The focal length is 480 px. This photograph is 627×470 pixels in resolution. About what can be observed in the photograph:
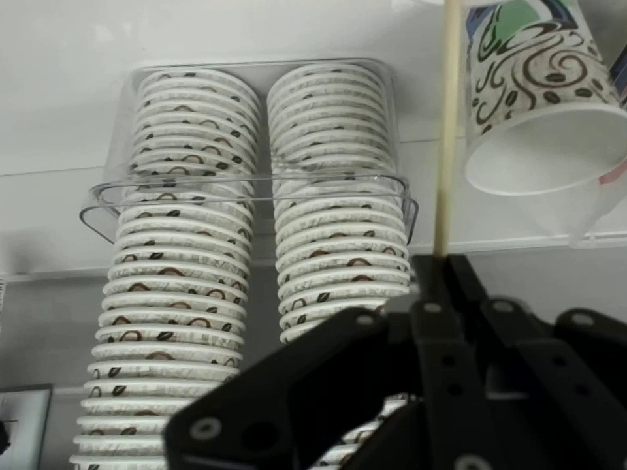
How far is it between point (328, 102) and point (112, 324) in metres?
0.193

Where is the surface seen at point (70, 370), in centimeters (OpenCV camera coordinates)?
(-20.6, 11.6, 42.6)

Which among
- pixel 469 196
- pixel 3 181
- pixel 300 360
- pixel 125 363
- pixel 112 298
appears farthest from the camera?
pixel 3 181

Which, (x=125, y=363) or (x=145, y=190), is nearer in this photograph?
(x=125, y=363)

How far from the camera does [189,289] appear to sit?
28.7 cm

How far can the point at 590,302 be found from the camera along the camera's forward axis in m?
0.372

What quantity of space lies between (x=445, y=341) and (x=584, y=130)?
7.81 inches

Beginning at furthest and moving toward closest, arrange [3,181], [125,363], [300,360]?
[3,181]
[125,363]
[300,360]

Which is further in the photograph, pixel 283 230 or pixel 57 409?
pixel 57 409

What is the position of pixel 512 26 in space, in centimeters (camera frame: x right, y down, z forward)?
(10.2, -10.7, 24.0)

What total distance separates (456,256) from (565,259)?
278mm

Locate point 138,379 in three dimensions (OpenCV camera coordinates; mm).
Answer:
(-93, 77, 264)

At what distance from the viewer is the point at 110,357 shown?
27.9 cm

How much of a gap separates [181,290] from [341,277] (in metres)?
0.094

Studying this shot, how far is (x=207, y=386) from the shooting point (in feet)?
0.903

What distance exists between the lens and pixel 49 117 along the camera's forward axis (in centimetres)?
40.7

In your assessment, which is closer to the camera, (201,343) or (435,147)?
(201,343)

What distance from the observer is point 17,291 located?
1.522ft

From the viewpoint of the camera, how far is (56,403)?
0.417 meters

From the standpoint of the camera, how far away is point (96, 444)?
25.8cm

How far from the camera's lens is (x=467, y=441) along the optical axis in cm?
7.2

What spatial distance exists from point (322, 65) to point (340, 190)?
0.322 ft

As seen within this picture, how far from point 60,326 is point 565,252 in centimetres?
44.4
